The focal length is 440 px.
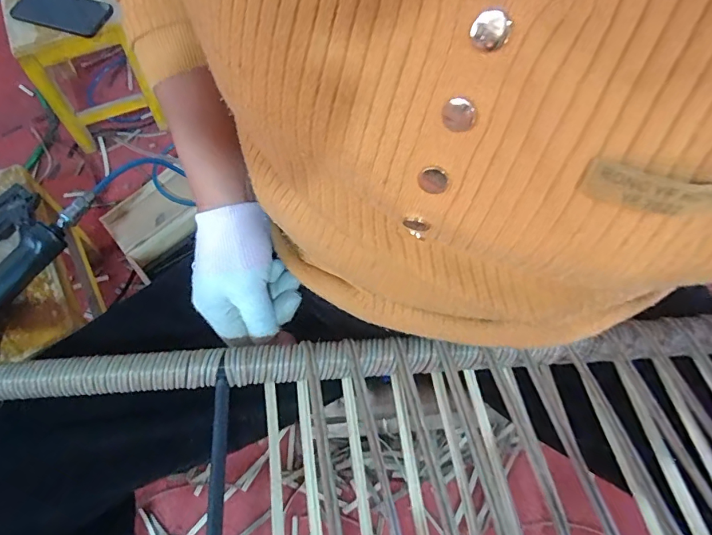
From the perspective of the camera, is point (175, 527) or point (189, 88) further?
point (175, 527)

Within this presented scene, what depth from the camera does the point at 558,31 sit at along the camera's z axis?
0.461 feet

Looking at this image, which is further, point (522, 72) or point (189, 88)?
point (189, 88)

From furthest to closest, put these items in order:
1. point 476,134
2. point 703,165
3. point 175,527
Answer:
point 175,527 > point 476,134 > point 703,165

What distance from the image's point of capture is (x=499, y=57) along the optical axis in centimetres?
15.0

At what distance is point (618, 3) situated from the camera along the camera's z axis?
0.443 ft

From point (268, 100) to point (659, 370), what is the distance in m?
0.364

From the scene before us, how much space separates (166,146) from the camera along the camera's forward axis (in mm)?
871

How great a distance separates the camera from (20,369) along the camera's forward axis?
29.9 cm

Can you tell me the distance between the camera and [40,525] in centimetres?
30.7

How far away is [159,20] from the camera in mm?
298

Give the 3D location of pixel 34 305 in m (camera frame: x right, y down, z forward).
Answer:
(-0.379, 0.045, 0.476)

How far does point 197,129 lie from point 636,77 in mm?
272

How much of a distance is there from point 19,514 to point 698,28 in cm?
44.0

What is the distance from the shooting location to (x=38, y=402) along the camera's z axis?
31.0cm

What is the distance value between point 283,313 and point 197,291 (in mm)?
71

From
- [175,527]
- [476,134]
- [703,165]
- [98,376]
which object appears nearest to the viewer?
[703,165]

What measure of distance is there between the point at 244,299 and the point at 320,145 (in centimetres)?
18.1

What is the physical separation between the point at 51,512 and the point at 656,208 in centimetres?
40.6

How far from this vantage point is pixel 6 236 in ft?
1.620

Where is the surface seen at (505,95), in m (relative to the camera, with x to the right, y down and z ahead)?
(0.049, -0.058, 0.155)

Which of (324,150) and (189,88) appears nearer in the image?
(324,150)

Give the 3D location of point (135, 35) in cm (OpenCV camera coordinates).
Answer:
(-16.8, -17.6, 30.6)
